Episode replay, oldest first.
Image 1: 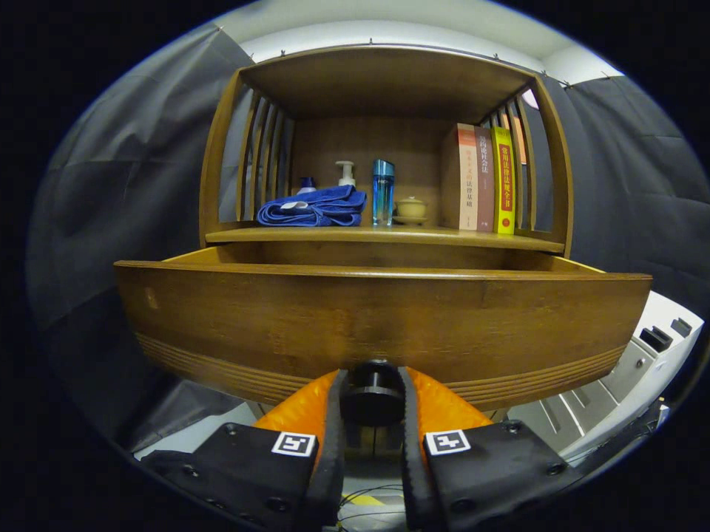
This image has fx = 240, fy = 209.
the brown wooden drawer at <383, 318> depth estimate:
15.4 cm.
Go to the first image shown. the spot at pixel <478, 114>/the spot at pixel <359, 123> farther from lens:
The spot at pixel <359, 123>.
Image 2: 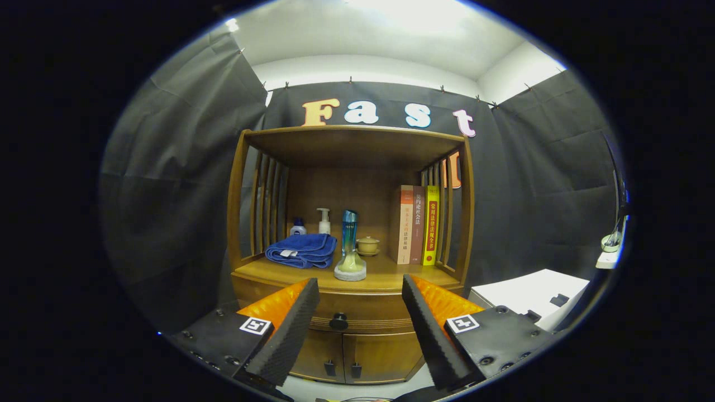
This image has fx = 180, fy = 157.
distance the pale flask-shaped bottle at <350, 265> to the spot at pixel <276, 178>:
45.6 cm.
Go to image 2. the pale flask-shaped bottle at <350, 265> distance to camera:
42.3 cm.
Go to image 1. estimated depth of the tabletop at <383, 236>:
30.5 cm.
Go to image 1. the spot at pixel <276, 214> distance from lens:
44.4 cm.
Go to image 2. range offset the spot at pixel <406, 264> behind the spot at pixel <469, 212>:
17.5 cm.
